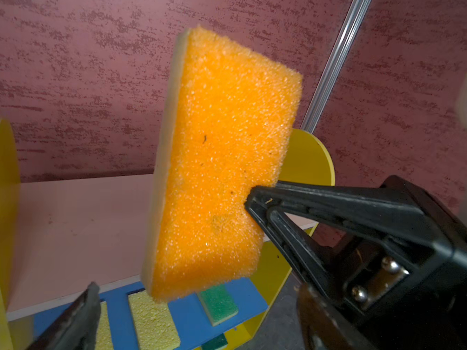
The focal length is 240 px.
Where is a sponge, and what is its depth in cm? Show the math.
Pixel: (221, 157)
Opposite edges: (201, 291), (242, 45)
Size in pixels = sqrt((242 - 201)^2 + (291 - 45)^2) = 249 px
Actual size ≈ 11.7 cm
Distance from the camera = focal length * actual size / size in pixels = 240 * 11.7 / 249 = 11.3 cm
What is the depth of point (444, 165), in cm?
56.6
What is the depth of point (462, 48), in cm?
53.5
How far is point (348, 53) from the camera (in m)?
0.749
